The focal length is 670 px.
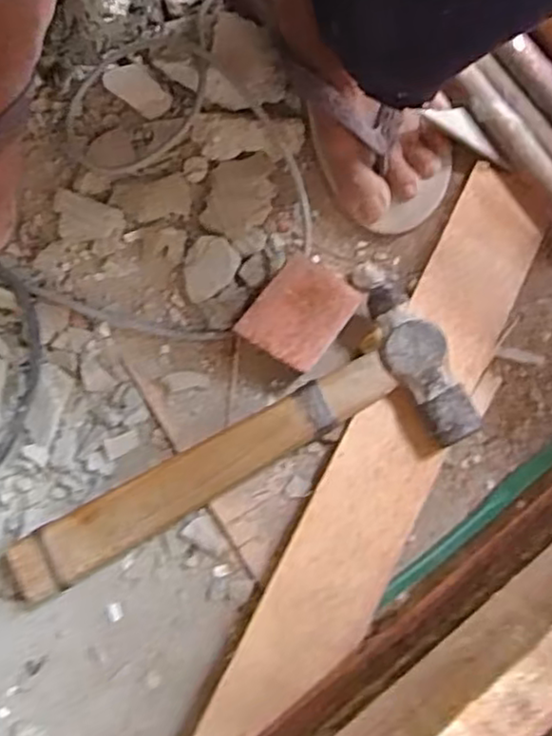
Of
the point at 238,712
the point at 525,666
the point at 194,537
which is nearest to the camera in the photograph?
the point at 525,666

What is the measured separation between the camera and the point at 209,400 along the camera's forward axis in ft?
1.56

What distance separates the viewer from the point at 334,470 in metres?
0.44

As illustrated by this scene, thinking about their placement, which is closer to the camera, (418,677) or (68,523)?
(418,677)

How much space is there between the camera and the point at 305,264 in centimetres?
44.8

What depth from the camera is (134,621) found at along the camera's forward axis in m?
0.45

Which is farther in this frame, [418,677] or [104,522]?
[104,522]

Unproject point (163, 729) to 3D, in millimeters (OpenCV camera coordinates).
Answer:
(-69, 222, 441)

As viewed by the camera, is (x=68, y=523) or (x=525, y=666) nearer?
(x=525, y=666)

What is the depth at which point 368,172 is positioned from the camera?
18.82 inches

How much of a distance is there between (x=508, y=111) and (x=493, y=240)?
0.318ft

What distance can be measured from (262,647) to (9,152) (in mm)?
380

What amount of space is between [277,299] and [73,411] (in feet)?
0.54

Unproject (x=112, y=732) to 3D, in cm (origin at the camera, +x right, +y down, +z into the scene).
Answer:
(-10.0, 22.4, 44.3)

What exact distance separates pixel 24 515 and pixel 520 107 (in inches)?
17.92

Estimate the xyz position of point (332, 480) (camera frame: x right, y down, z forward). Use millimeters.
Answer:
(37, 72, 442)

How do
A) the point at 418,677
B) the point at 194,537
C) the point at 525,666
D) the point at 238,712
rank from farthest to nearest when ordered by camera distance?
1. the point at 194,537
2. the point at 238,712
3. the point at 418,677
4. the point at 525,666

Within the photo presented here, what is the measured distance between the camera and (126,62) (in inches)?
20.56

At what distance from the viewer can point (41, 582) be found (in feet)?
1.39

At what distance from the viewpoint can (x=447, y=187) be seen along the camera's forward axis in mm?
492

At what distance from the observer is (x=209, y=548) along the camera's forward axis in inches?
18.08

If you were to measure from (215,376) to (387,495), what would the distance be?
0.14m

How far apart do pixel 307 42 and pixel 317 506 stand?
12.35 inches
